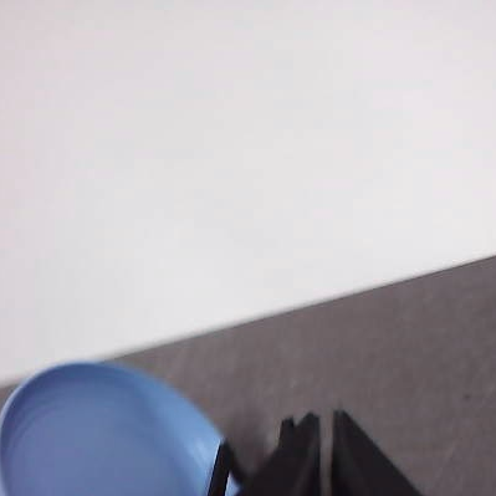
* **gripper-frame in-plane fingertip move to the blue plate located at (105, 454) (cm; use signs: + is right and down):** -15, 17
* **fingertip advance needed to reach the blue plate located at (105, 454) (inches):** 9
